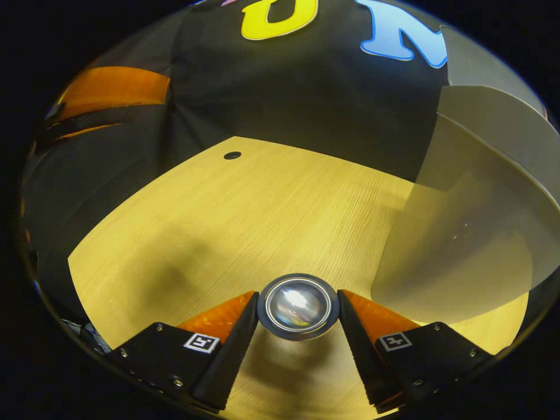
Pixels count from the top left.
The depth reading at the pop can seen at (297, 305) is 11.2 centimeters.
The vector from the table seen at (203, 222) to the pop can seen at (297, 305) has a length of 27.7 centimeters.
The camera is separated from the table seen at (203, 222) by 33.5 centimeters.
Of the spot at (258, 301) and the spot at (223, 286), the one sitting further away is the spot at (223, 286).
